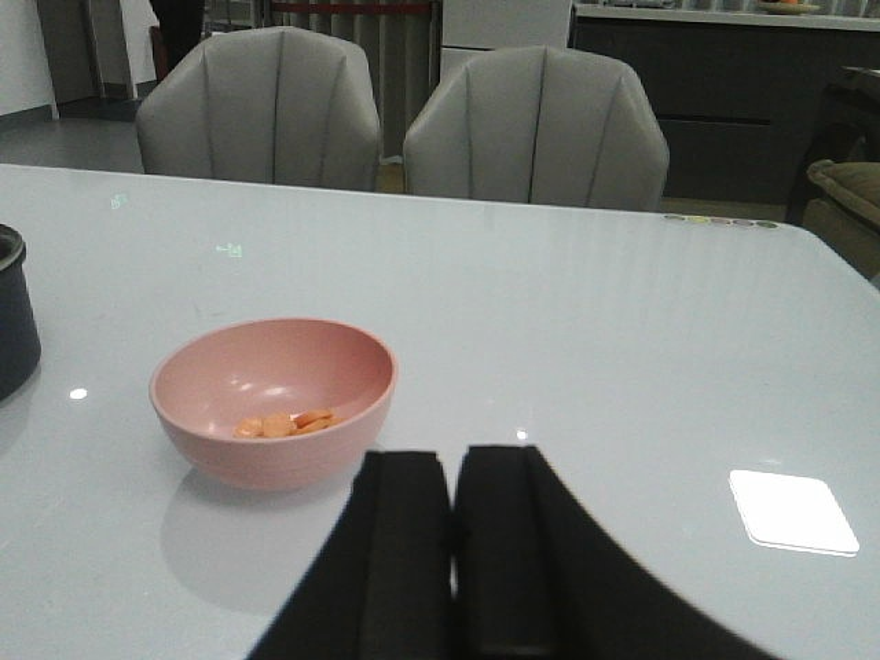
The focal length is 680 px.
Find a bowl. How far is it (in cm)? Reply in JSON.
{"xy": [272, 365], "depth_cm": 44.0}
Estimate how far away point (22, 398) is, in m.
0.449
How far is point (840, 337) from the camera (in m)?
0.584
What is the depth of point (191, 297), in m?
0.600
